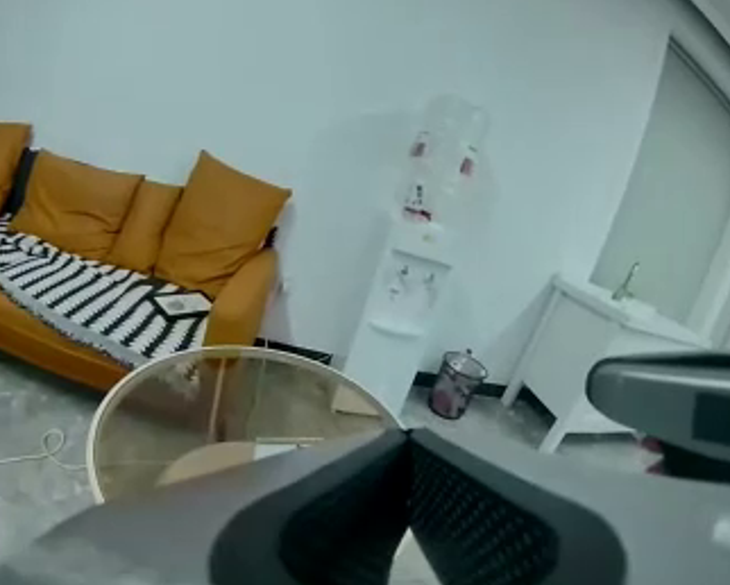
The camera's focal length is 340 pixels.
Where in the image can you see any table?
(198, 407)
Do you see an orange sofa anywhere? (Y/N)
Y
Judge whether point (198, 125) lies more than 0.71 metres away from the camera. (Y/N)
Y
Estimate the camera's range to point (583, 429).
1.36 metres
